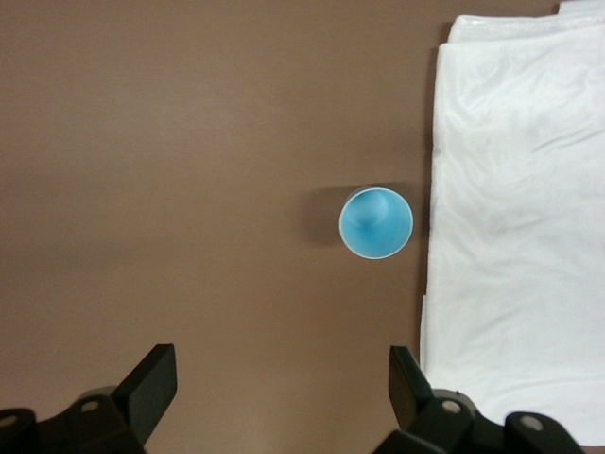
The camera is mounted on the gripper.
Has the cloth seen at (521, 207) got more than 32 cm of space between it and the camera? yes
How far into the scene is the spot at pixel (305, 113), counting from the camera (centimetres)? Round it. 44 cm
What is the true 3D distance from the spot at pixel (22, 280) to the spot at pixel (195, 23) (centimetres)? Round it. 42 cm
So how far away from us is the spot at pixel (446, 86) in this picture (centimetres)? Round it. 41 cm
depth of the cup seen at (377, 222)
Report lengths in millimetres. 464 mm
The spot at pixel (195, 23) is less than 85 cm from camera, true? yes
